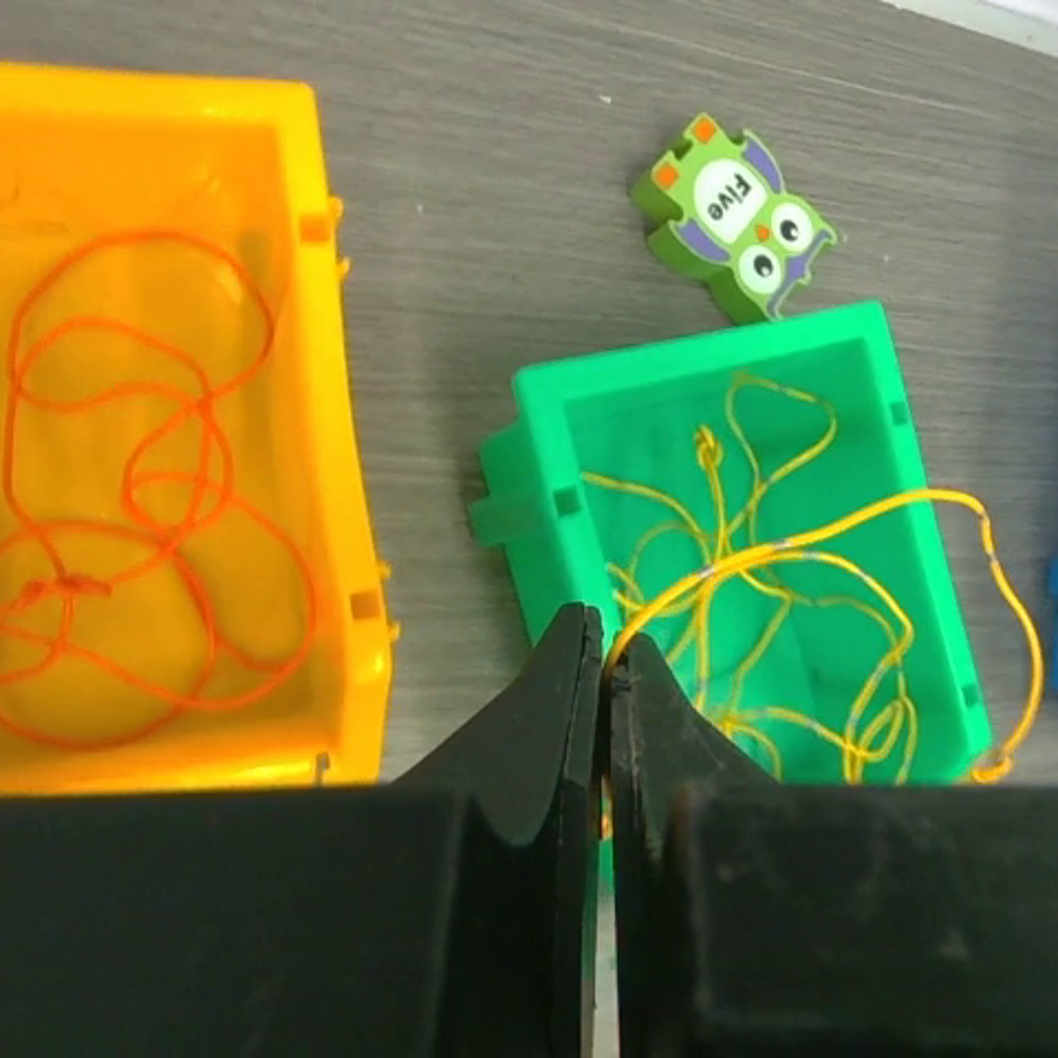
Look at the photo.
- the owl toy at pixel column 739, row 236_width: 6.8 centimetres
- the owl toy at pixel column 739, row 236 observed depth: 34.0 centimetres
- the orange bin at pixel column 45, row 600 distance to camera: 25.5 centimetres
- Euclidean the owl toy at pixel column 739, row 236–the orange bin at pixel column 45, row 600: 24.8 centimetres
